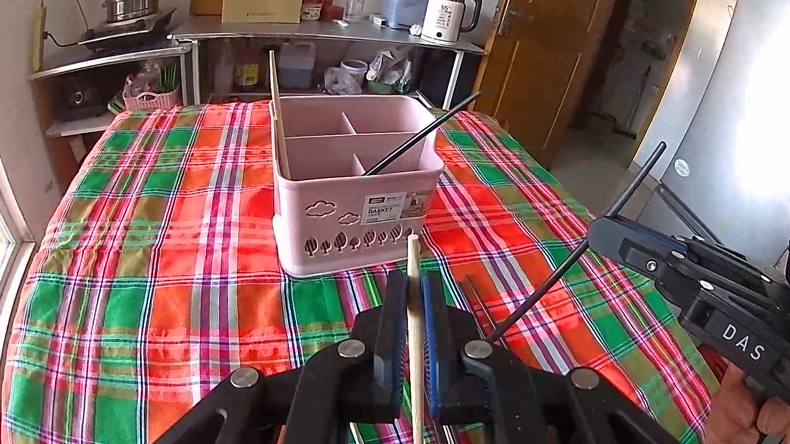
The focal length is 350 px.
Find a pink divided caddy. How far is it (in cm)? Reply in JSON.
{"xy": [337, 218], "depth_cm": 28.8}
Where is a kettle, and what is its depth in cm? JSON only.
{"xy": [447, 7], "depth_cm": 114.9}
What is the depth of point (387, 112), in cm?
34.8
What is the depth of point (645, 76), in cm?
318.6
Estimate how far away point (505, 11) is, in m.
1.239
